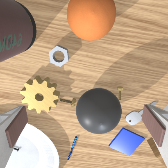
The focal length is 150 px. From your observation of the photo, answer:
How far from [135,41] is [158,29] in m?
0.033

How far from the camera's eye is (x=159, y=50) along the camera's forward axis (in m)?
0.220

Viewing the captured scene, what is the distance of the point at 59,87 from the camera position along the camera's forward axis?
240mm

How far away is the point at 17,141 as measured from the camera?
0.275m

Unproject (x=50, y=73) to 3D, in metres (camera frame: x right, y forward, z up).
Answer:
(-0.052, 0.232, 0.016)

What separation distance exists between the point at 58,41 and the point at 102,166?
0.264m

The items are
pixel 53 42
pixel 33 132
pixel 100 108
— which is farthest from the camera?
pixel 33 132

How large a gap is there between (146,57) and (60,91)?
143 millimetres

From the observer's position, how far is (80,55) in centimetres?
22.2

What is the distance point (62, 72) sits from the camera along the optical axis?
0.757 ft

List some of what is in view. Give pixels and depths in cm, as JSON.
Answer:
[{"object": "nut", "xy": [55, 60], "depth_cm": 21.4}, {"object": "bolt", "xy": [69, 101], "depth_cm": 24.0}, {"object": "ball", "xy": [99, 111], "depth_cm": 18.5}, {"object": "key", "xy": [135, 116], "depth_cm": 25.7}, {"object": "gear", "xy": [37, 98], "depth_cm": 23.3}]

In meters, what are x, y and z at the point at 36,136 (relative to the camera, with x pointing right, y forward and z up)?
(-0.085, 0.262, -0.095)

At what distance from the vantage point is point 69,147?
0.940 feet

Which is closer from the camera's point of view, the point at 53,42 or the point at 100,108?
the point at 100,108

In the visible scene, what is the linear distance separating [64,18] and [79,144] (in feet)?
0.727

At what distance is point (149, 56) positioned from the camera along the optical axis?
0.223 metres

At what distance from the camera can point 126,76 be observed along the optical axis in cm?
23.4

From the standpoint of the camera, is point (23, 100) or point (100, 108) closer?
point (100, 108)
